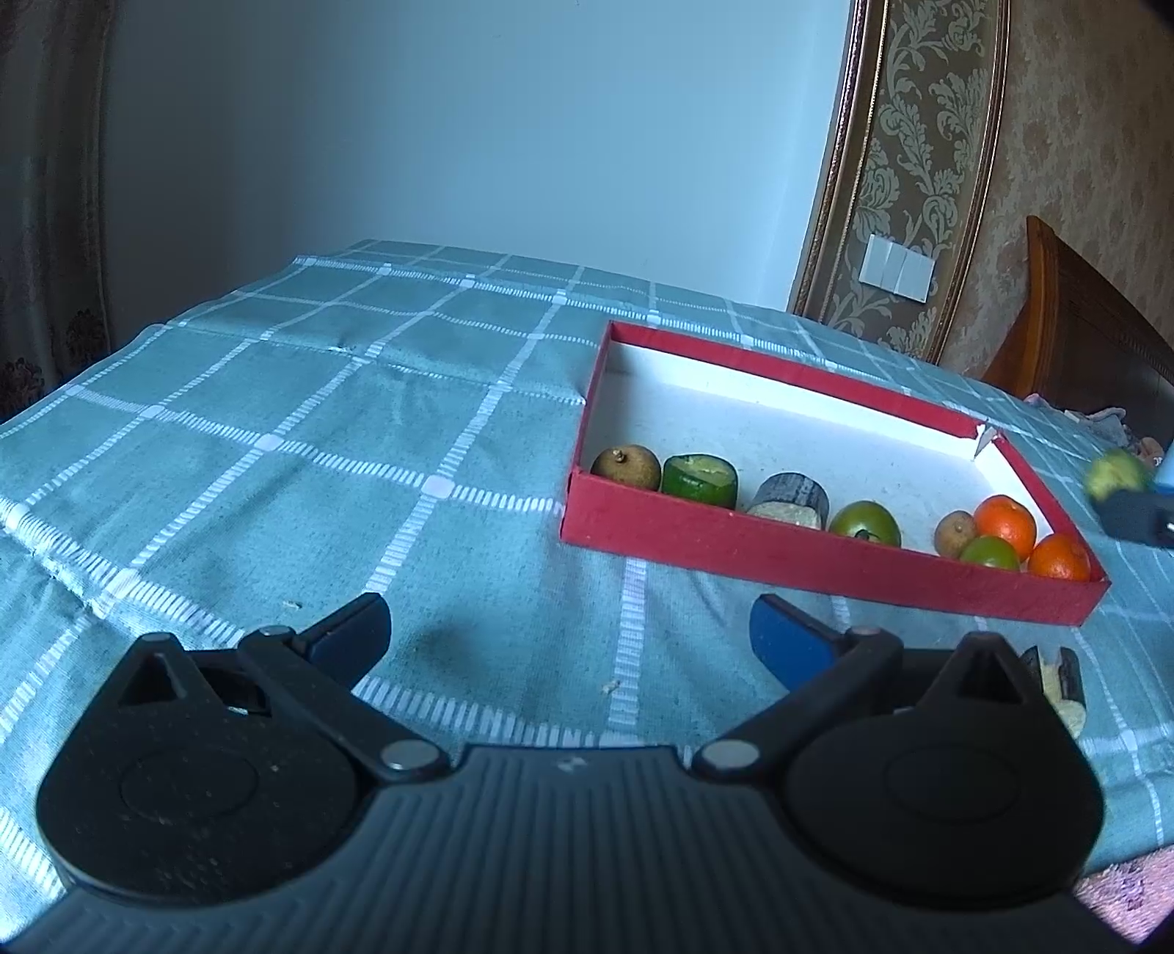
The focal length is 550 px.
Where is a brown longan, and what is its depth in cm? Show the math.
Pixel: (626, 466)
Opposite edges: (596, 458), (661, 471)
Size in the image = sqrt((661 - 596)^2 + (471 - 458)^2) = 66 px
True size: about 2.7 cm
Distance = focal length * true size / size in the image = 550 * 2.7 / 66 = 22.5 cm
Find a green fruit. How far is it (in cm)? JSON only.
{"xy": [866, 522], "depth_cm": 20.5}
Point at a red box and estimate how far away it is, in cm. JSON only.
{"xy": [807, 562], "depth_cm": 19.7}
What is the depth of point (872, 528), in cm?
20.3
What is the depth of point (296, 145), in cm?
65.6
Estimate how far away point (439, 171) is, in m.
0.72
